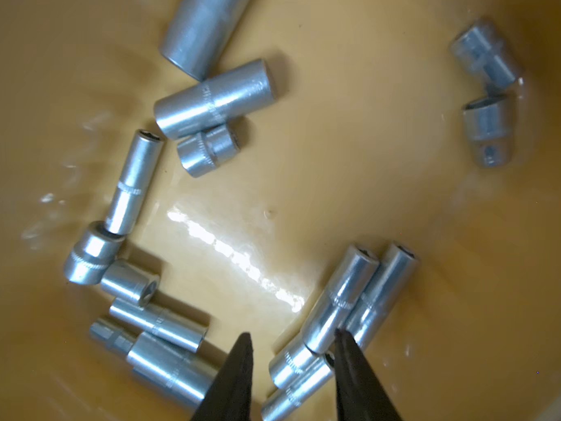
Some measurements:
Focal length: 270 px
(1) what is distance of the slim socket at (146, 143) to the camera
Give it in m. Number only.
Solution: 0.116
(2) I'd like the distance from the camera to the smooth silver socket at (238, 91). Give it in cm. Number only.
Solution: 10.4
